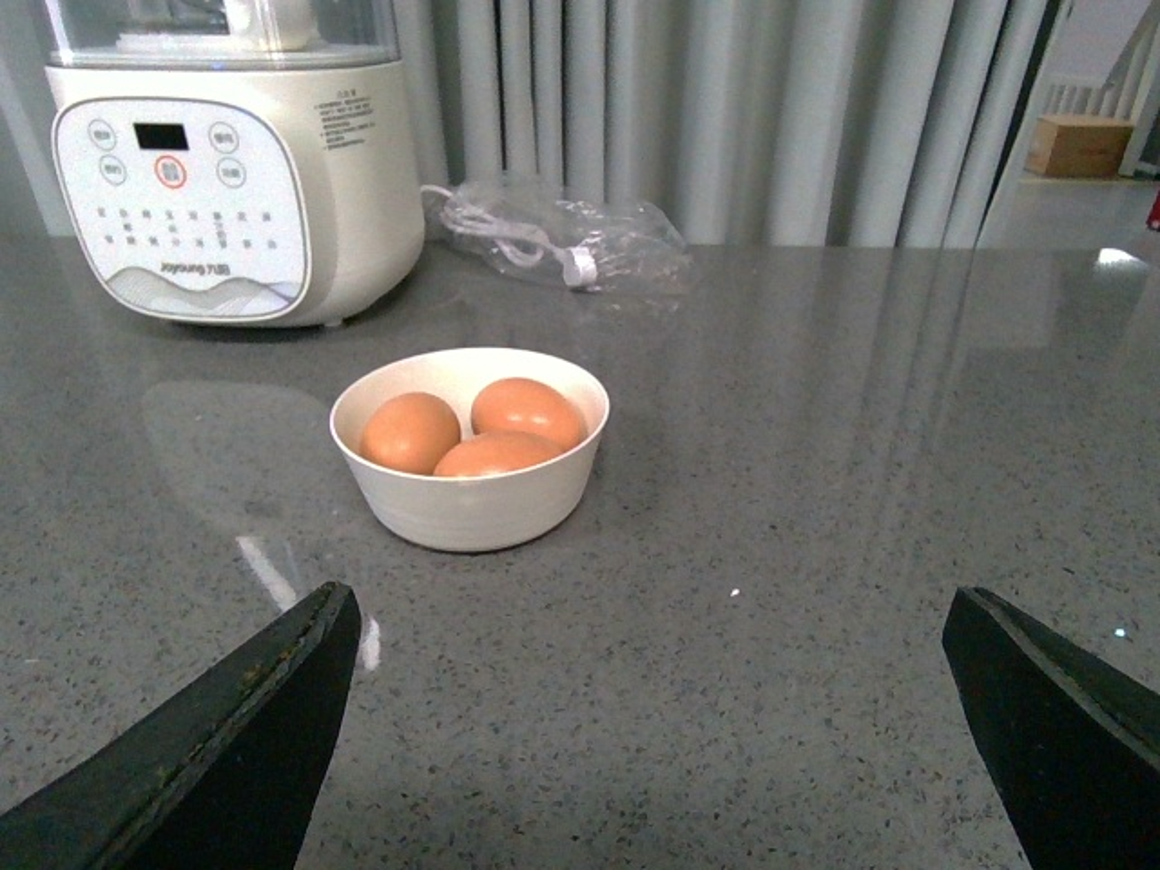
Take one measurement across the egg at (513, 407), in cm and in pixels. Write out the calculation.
True span ≈ 5.3 cm
Edge pixels: (475, 399), (583, 422)
Apparent span = √((583 − 475)² + (422 − 399)²) = 110 px
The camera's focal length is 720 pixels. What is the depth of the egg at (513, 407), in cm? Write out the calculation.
Distance = focal length × true span ÷ apparent span = 720 × 5.3 ÷ 110 = 34.7 cm
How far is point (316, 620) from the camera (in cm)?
8.9
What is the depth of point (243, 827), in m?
0.075
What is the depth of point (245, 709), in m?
0.074
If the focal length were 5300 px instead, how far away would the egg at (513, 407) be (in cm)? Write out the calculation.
Distance = focal length × true span ÷ apparent span = 5300 × 5.3 ÷ 110 = 255.4 cm
